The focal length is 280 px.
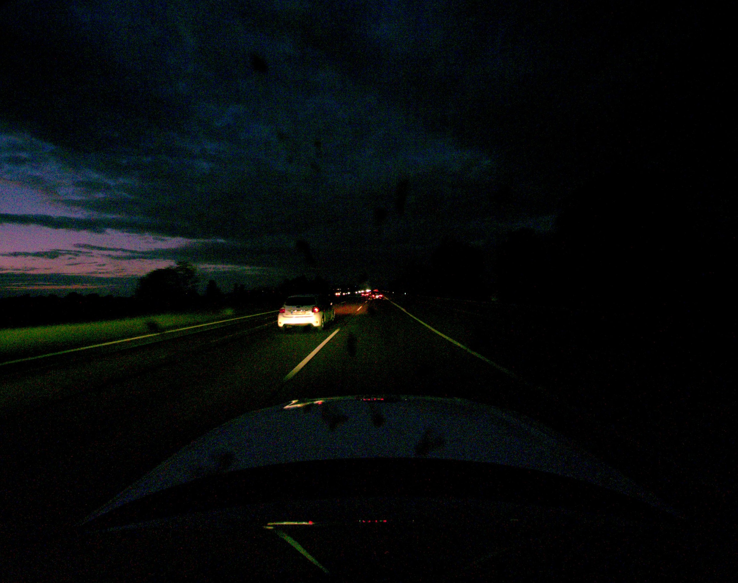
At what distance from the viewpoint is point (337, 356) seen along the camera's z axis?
21.2 ft

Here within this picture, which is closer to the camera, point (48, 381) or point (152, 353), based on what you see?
point (48, 381)

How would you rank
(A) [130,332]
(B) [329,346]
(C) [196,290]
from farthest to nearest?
(C) [196,290] → (A) [130,332] → (B) [329,346]

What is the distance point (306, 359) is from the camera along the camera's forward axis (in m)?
6.30

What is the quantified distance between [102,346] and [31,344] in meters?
1.46

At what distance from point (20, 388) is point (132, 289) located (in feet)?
162

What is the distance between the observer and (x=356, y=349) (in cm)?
735

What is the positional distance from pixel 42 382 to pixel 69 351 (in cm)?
560

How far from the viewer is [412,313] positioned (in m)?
18.7

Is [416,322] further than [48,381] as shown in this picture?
Yes

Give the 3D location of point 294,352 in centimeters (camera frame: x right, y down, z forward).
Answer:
(-204, 158, 710)

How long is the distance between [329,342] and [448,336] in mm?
3931

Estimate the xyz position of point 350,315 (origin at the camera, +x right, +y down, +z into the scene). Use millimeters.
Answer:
(-1553, 1641, 17694)

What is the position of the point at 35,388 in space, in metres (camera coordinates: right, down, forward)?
(-4.63, 1.33, 3.78)

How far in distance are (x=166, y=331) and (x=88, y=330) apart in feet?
8.09

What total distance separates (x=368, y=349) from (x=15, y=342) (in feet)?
30.7

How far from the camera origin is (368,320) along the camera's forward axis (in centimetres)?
1487

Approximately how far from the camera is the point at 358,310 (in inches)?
870

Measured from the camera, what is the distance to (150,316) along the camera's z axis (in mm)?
11956

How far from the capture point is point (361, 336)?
376 inches

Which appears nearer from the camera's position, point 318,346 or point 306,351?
point 306,351

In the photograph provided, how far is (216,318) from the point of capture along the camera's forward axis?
16.8 metres

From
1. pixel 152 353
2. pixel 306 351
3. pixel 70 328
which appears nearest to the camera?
pixel 152 353
